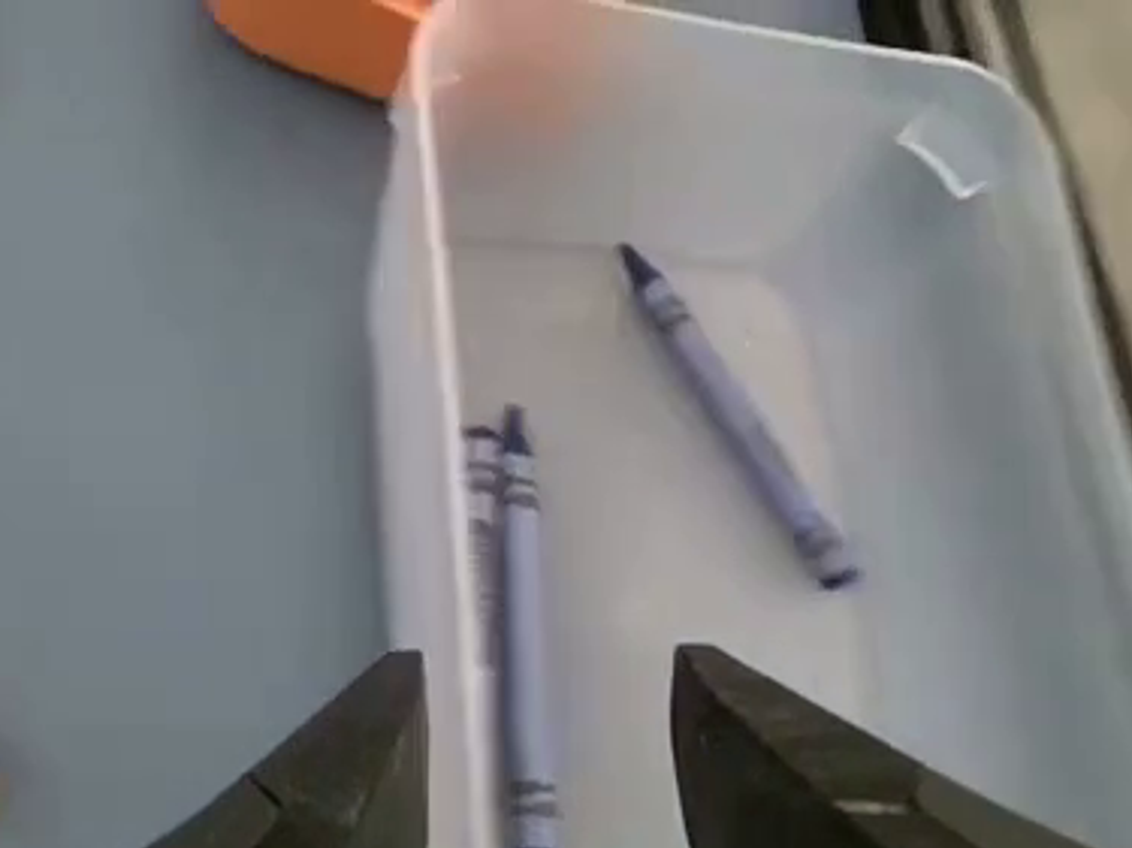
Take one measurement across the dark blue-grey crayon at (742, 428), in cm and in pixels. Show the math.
Physical span ≈ 9.2 cm
Edge pixels: (620, 245), (846, 584)
Apparent span = √((846 - 620)² + (584 - 245)²) = 407 px
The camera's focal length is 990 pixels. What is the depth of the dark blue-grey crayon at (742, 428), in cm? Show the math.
Depth = focal length × physical span / apparent span = 990 × 9.2 / 407 = 22.4 cm
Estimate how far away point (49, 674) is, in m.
0.174
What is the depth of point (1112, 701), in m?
0.173
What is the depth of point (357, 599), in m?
0.193
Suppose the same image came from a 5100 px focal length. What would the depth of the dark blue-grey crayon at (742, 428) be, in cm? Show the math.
Depth = focal length × physical span / apparent span = 5100 × 9.2 / 407 = 115.3 cm
